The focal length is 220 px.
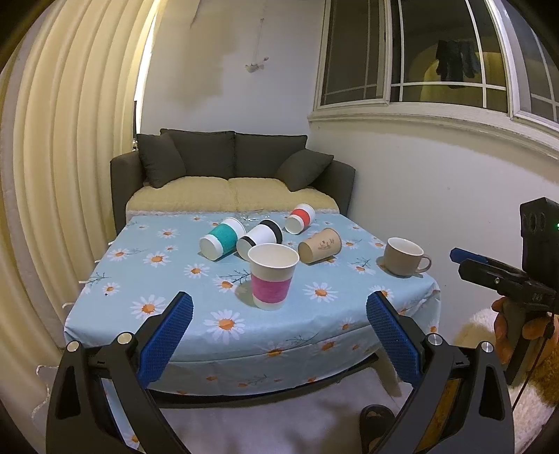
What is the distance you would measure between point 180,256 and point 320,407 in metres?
0.594

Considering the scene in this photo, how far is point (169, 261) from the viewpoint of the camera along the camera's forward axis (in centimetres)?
41.8

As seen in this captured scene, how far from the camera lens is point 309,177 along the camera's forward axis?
1.262 meters

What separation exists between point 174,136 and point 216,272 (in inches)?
48.49

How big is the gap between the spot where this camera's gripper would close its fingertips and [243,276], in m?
0.293

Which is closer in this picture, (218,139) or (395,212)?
(395,212)

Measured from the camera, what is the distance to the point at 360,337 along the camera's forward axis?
0.382 metres

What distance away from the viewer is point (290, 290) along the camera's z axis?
388 millimetres

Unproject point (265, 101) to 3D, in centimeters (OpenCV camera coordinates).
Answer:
(-12.5, -104.0, 147.2)

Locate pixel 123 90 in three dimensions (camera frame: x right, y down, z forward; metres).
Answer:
(-1.106, -1.008, 0.953)

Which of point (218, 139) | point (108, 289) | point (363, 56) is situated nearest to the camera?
point (108, 289)

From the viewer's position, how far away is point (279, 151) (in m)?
1.460

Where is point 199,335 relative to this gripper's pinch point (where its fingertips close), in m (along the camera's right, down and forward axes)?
(-0.114, 0.108, 0.135)

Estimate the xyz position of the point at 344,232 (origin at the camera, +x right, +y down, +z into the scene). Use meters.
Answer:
(0.209, -0.005, 0.687)

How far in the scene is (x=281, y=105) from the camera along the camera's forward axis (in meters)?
1.520

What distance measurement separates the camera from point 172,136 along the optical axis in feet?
3.950

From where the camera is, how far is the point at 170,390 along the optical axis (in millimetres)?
305

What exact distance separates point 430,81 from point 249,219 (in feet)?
3.356

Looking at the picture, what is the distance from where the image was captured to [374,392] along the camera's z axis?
1.760 ft

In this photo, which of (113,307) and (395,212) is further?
(395,212)

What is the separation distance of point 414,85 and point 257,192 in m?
1.012

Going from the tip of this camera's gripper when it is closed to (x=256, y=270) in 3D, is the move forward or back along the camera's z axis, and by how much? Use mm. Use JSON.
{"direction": "forward", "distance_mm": 171}

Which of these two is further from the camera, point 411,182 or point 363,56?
point 363,56

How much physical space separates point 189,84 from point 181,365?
1.744 m

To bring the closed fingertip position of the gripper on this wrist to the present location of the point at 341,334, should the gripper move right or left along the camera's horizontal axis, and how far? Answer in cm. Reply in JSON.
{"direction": "right", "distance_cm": 11.1}

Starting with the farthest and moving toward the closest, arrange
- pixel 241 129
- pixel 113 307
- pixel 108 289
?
pixel 241 129 > pixel 108 289 > pixel 113 307

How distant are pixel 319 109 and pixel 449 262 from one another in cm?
141.8
